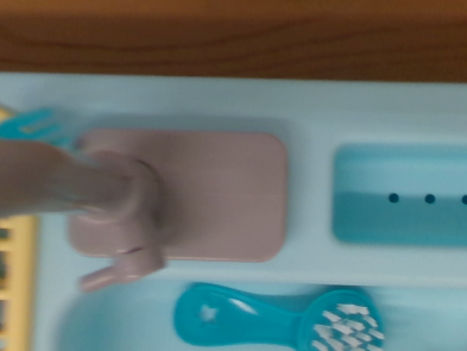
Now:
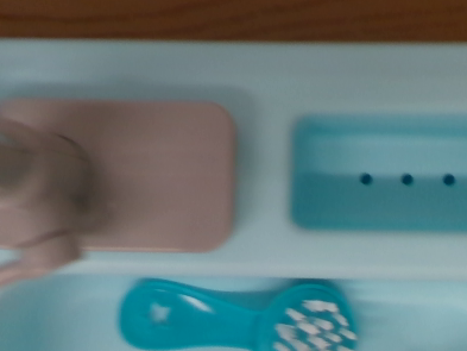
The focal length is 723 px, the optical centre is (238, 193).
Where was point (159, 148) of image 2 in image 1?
[224, 172]
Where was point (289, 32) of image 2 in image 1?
[322, 63]
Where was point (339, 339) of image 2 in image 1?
[369, 339]
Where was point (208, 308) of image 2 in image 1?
[252, 310]
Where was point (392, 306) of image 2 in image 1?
[415, 310]
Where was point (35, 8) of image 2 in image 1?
[95, 39]
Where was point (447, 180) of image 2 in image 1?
[465, 200]
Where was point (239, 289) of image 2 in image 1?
[279, 293]
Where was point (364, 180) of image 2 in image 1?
[392, 198]
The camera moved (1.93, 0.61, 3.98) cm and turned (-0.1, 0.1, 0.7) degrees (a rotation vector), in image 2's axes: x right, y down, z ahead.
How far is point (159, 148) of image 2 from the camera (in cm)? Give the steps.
Same point in image 1: (224, 172)
Lens distortion: small
With the camera's turn undone = (224, 172) rotated by (0.1, -0.1, -0.7) degrees = (222, 171)
Disparity in x = 222 - 159 = 63 px
Pixels from centre = 222 - 238 = -16 px
Depth = (focal length * move right - pixels from centre * move ahead) / disparity = (723 * 1.93 - (-16) * 3.98) / 63 = (1395.39 - (-63.68)) / 63 = 1459.07 / 63 = 23.2 cm
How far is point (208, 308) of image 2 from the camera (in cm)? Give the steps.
Same point in image 1: (252, 310)
Lens distortion: small
With the camera's turn undone = (252, 310) rotated by (0.1, -0.1, -0.7) degrees = (252, 309)
Disparity in x = 252 - 208 = 44 px
Pixels from centre = 252 - 238 = 14 px
Depth = (focal length * move right - pixels from centre * move ahead) / disparity = (723 * 1.93 - 14 * 3.98) / 44 = (1395.39 - 55.72) / 44 = 1339.67 / 44 = 30.4 cm
